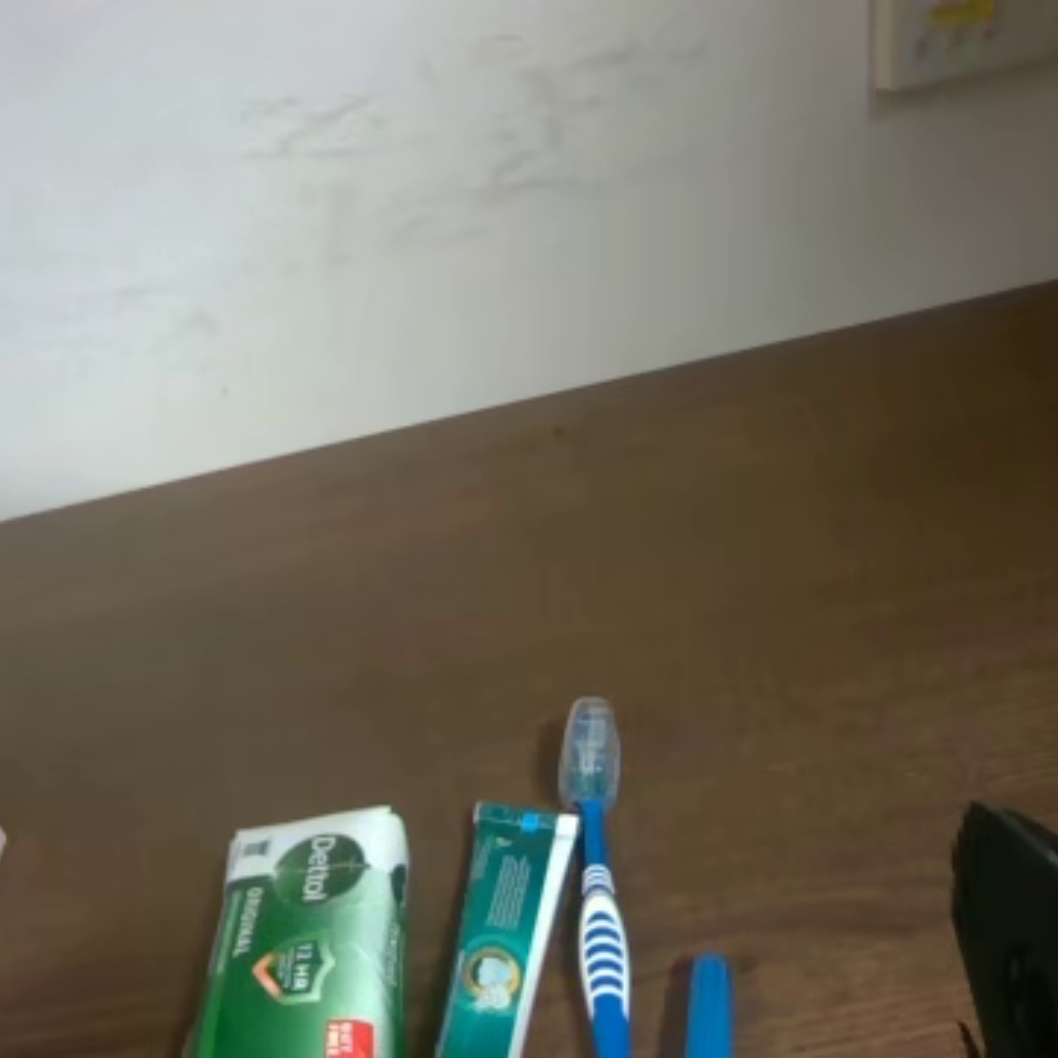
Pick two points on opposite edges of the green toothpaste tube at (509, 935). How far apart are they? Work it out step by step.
True span ≈ 2.4 cm
Edges: (459, 928), (547, 942)
Apparent span = sqrt((547 - 459)^2 + (942 - 928)^2) = 89 px
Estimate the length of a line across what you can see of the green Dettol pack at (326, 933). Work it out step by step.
True span ≈ 5.2 cm
Edges: (219, 930), (402, 936)
Apparent span = sqrt((402 - 219)^2 + (936 - 930)^2) = 183 px
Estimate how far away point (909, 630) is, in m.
0.362
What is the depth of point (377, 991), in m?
0.244
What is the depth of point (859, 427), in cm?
50.4
